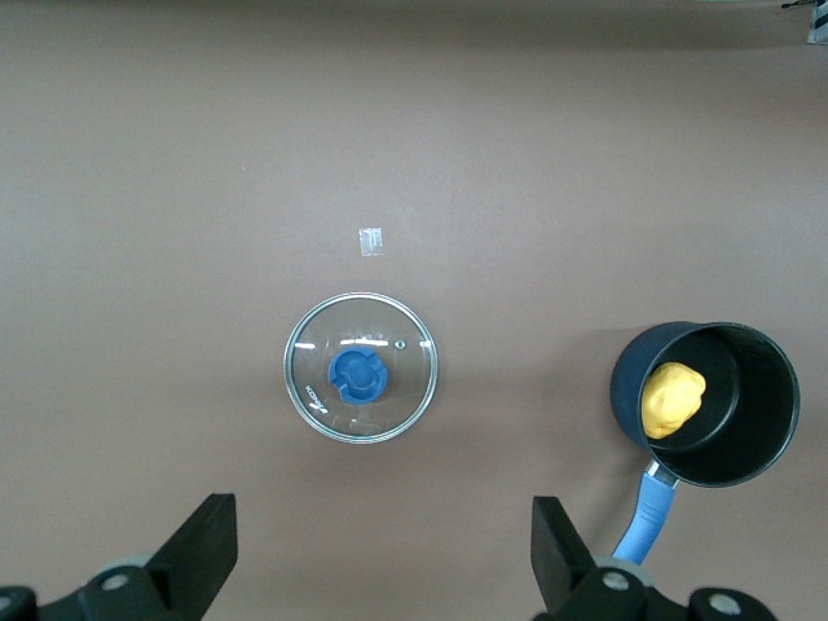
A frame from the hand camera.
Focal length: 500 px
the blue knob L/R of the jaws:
left
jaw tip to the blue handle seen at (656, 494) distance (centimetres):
44.2
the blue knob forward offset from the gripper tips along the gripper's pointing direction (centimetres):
35.7
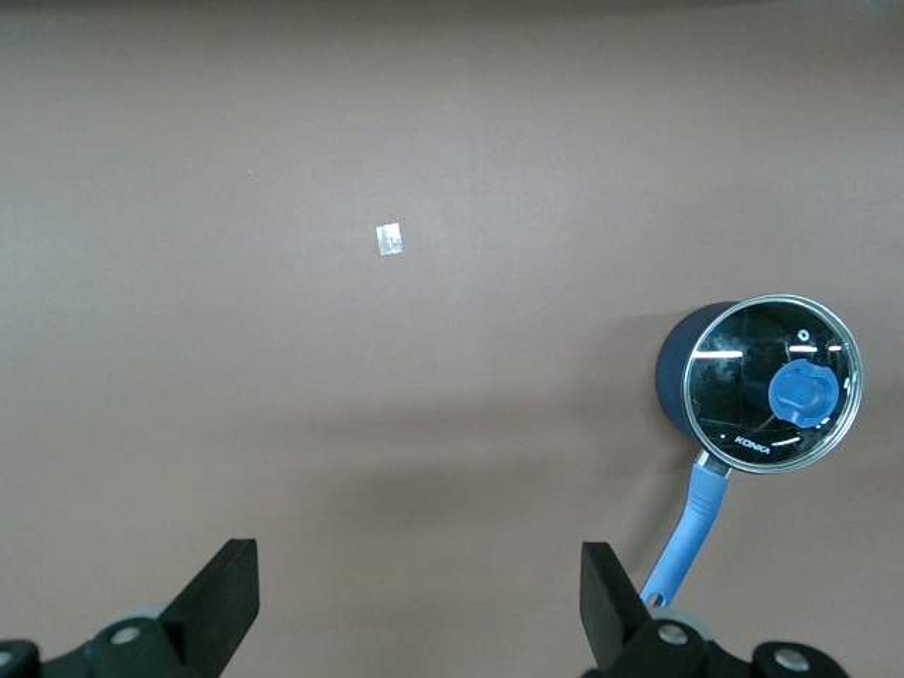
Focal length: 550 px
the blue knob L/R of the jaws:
right
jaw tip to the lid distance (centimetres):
42.6
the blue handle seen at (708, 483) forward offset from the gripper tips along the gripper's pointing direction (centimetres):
35.4
